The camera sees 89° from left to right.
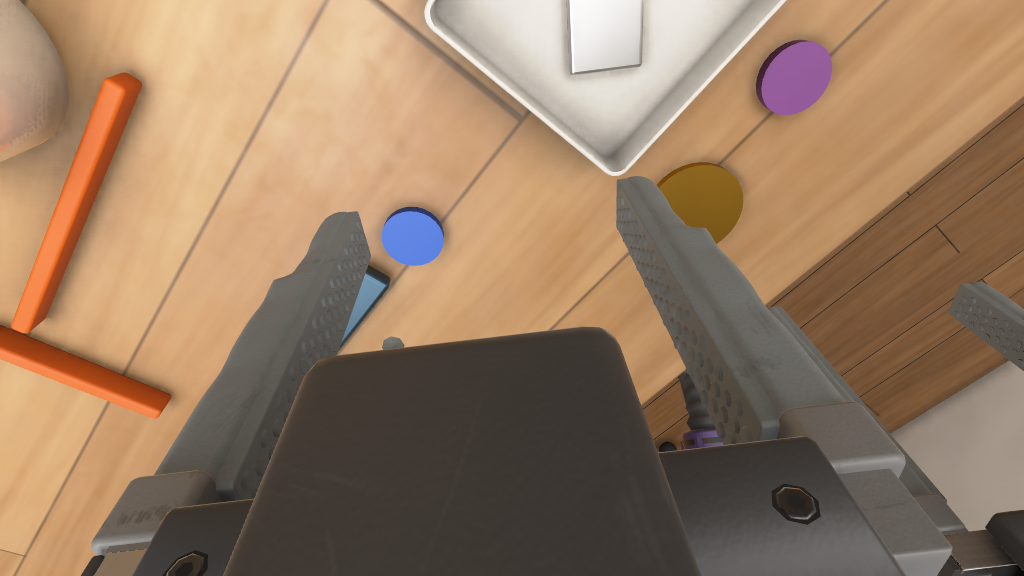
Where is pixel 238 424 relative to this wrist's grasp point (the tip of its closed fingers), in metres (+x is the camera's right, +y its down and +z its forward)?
(-0.040, 0.046, -0.078)

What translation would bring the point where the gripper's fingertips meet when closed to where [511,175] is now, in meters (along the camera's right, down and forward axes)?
(0.007, -0.056, 0.193)

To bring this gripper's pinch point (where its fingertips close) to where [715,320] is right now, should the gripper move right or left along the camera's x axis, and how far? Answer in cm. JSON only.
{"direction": "right", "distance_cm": 4.6}

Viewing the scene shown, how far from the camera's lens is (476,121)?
33.8 cm

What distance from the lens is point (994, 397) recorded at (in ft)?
5.01

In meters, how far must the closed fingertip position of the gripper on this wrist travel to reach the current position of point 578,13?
0.19

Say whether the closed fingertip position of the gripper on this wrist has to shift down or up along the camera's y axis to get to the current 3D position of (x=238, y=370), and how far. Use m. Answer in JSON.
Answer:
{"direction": "down", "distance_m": 0.039}

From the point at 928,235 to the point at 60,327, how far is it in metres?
1.65

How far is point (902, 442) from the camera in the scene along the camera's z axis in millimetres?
1658

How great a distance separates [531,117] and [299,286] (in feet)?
0.82

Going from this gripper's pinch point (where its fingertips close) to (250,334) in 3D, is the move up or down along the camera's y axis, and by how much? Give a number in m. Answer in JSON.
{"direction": "down", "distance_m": 0.032}

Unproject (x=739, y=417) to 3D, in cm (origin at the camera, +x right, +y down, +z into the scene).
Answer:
(3.8, 2.2, 8.7)

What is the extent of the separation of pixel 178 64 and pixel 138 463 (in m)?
0.39

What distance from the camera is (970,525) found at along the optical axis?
1426 millimetres

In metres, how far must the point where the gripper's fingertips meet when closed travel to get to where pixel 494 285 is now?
0.24

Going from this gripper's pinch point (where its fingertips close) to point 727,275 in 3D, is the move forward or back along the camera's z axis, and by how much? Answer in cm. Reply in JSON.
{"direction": "back", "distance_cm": 5.6}

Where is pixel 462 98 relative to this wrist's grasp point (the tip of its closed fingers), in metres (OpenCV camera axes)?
(-0.024, -0.098, 0.163)

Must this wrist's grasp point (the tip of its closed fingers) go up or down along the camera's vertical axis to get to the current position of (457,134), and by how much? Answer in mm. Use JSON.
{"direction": "up", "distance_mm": 79}

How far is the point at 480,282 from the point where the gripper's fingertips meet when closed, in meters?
0.24

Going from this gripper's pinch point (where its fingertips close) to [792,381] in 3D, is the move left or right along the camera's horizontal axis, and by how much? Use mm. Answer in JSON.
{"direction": "right", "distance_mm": 52}
